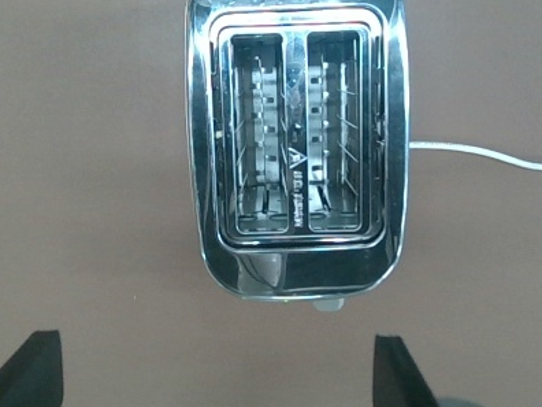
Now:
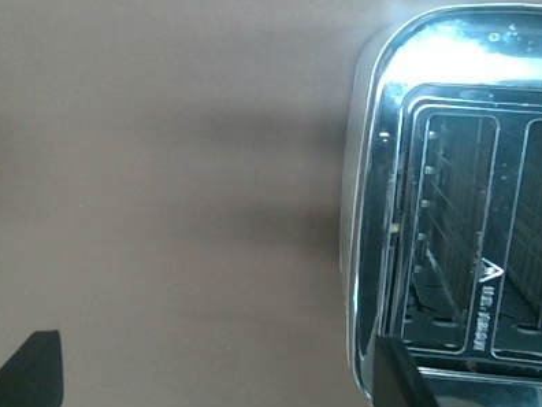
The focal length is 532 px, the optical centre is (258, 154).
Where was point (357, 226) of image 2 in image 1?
[190, 136]
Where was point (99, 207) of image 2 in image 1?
[2, 181]
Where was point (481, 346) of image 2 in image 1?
[299, 222]
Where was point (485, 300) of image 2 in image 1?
[296, 183]
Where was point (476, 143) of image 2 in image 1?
[273, 61]
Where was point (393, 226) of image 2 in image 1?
[215, 133]
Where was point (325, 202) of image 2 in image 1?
hidden
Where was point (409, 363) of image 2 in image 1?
on the gripper
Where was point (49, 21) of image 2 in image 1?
out of view
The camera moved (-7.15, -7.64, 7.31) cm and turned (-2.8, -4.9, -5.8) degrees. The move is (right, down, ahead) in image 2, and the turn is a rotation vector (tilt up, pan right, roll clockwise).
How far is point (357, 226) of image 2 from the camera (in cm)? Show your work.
Match in image 1: (190, 136)
Lens distortion: small
Corrected for the turn = (190, 136) rotated by (2.8, 4.9, 5.8) degrees = (239, 106)
Disparity in y = 106 - 226 = -120 px
Pixels from centre = 106 - 154 = -48 px
Depth = (focal length * move down - pixels from centre * move ahead) / disparity = (532 * (-7.64) - (-48) * 7.31) / (-120) = (-4064.48 - (-350.88)) / (-120) = -3713.6 / (-120) = 30.9 cm
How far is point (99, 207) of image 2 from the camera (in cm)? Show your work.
Match in image 1: (2, 181)
Lens distortion: small
Corrected for the turn = (2, 181) rotated by (2.8, 4.9, 5.8) degrees = (56, 132)
Disparity in y = 132 - 207 = -75 px
Pixels from centre = 132 - 154 = -22 px
Depth = (focal length * move down - pixels from centre * move ahead) / disparity = (532 * (-7.64) - (-22) * 7.31) / (-75) = (-4064.48 - (-160.82)) / (-75) = -3903.66 / (-75) = 52.0 cm
